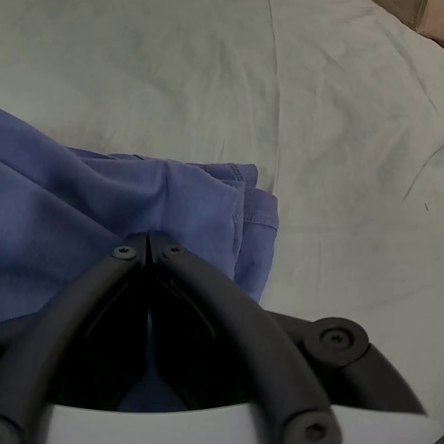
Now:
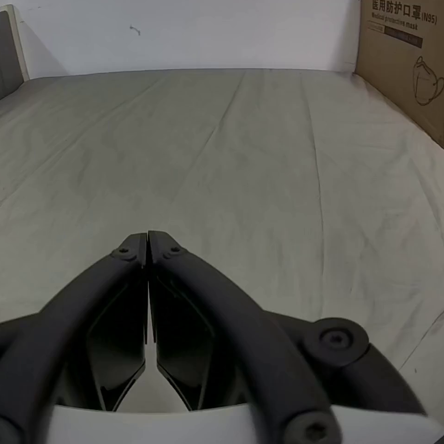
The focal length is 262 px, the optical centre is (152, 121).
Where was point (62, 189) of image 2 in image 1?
out of view
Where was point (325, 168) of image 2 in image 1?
[279, 7]
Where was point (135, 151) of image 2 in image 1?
out of view
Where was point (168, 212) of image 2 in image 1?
[99, 28]
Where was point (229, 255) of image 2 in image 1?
[161, 52]
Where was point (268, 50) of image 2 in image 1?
out of view
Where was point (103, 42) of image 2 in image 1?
out of view
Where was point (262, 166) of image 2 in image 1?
out of view
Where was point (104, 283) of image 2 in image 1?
on the gripper
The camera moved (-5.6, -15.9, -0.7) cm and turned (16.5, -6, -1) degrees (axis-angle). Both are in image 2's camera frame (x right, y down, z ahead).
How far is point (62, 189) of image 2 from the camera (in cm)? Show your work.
Match in image 1: out of view, so can't triangulate
Depth by eye ~ 43.6 cm
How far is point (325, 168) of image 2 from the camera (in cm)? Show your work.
Match in image 1: (279, 7)
Lens distortion: too large to triangulate
Depth by eye ~ 40.0 cm
